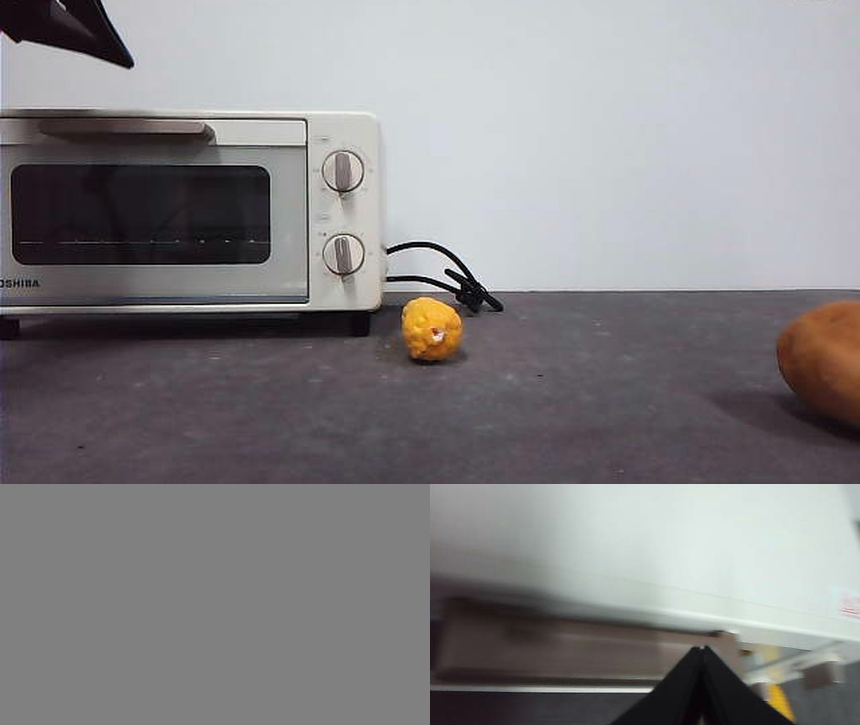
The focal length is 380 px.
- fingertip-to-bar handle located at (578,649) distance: 5.9 centimetres
